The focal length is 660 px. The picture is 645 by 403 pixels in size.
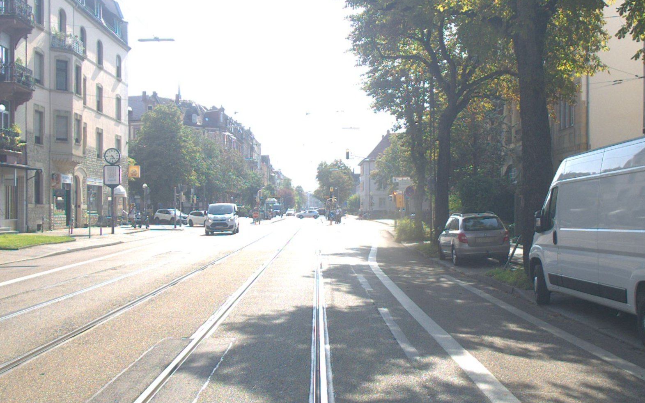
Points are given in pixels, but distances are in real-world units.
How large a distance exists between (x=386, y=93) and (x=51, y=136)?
71.5 ft

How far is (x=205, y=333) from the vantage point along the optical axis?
8168 millimetres

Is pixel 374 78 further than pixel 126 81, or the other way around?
pixel 126 81

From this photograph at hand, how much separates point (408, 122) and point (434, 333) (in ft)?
88.1

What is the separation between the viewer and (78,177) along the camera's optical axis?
47.6 meters

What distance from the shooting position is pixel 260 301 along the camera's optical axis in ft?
36.7

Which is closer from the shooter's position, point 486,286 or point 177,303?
point 177,303

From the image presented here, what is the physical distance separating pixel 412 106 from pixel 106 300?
79.7 ft

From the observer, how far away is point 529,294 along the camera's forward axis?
1262cm

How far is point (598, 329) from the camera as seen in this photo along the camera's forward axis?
9.33 metres

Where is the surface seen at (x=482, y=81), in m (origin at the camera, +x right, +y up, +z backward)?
(6.03, 4.29, -25.00)

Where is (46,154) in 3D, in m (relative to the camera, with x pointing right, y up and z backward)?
(-17.36, 2.81, -41.65)

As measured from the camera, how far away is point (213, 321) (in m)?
9.13

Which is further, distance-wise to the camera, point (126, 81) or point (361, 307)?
point (126, 81)

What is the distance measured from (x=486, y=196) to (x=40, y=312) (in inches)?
1186

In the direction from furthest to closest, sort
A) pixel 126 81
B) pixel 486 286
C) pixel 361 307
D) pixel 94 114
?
1. pixel 126 81
2. pixel 94 114
3. pixel 486 286
4. pixel 361 307

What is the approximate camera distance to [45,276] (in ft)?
51.6

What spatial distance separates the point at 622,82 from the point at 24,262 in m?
32.3

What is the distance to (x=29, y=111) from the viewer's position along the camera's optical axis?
39.3m

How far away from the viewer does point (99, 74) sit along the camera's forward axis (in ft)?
171

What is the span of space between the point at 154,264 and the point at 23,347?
11643mm

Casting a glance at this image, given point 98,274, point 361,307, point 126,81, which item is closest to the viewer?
point 361,307

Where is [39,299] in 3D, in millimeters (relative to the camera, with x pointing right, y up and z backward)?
(-4922, -1625, -11522)
